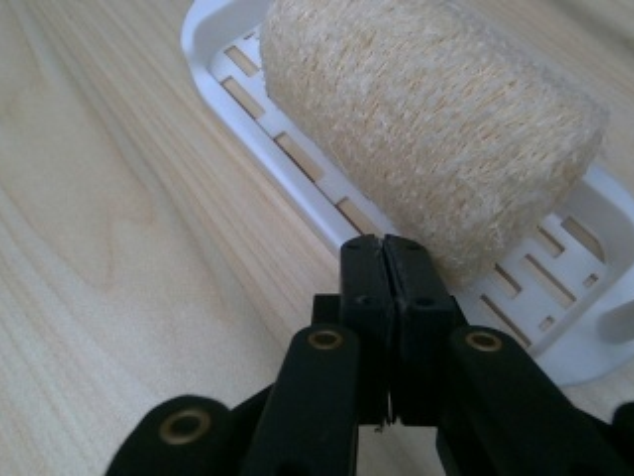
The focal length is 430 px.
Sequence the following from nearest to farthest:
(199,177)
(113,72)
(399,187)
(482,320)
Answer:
(399,187) → (482,320) → (199,177) → (113,72)

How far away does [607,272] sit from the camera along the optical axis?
0.114 metres

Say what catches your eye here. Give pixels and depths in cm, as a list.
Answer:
- sponge [432,129]: 9.6 cm

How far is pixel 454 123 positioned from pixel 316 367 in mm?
62

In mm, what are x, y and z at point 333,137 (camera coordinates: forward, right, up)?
(114, 5, 26)

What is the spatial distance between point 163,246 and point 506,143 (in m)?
0.100

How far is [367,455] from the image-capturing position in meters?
0.106

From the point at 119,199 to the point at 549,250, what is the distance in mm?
132

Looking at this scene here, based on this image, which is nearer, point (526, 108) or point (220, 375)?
point (526, 108)

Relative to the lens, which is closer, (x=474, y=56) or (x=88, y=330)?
(x=474, y=56)

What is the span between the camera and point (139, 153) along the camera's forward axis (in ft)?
0.480

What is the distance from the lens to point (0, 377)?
0.405 ft

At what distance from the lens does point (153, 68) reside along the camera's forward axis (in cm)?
16.0

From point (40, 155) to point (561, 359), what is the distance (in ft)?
0.554

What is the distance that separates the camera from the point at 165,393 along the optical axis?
0.384 ft

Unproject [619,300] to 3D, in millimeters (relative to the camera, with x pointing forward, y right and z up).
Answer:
(100, 73, -15)

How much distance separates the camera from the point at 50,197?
0.144 m

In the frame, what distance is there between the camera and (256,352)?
0.119m
